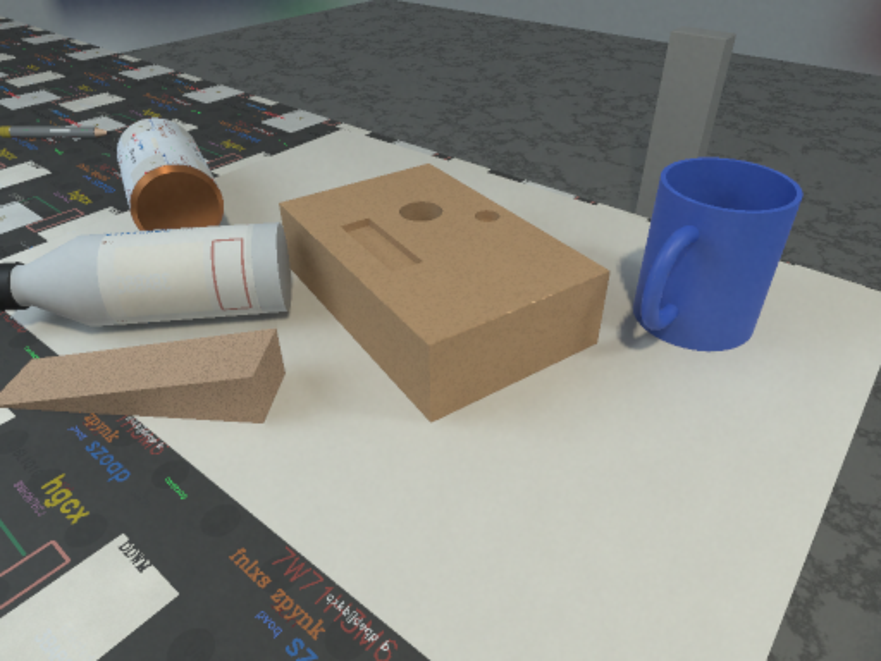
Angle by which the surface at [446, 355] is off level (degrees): 90 degrees
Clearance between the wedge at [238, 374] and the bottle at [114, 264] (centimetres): 2.2 cm
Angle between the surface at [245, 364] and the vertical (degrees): 79 degrees
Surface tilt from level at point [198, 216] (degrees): 90 degrees
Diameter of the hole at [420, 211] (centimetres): 2.9 cm
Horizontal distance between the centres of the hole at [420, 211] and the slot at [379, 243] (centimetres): 4.9 cm
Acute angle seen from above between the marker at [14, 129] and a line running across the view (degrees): 2 degrees
